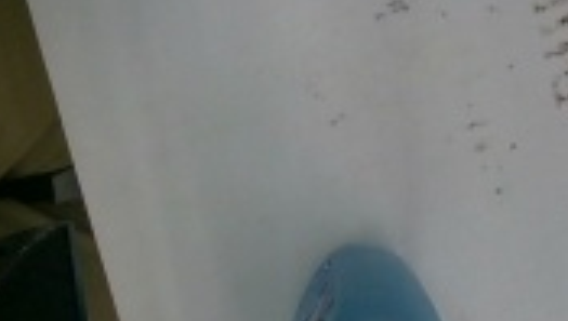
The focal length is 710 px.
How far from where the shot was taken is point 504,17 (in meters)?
0.322

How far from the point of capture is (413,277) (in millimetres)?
296

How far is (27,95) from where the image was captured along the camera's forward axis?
0.494m

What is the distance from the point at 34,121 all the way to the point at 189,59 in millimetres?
222

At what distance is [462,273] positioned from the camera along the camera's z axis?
0.325 metres

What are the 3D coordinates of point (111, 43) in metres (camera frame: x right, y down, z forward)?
(-0.078, -0.053, 0.333)

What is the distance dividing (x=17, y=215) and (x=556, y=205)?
39.1 cm

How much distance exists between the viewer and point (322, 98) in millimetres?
327

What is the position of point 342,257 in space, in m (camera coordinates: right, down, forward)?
(0.026, 0.043, 0.305)

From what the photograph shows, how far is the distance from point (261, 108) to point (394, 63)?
6.5 cm

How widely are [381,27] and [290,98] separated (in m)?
0.053

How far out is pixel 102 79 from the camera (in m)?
0.334

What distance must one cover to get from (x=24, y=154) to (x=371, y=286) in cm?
36.1

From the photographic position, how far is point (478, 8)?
0.323 metres

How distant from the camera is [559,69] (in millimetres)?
321

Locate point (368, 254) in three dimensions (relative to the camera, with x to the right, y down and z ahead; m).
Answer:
(0.038, 0.042, 0.310)

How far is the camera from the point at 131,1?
0.332 metres

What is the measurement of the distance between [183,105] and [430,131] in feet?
0.375
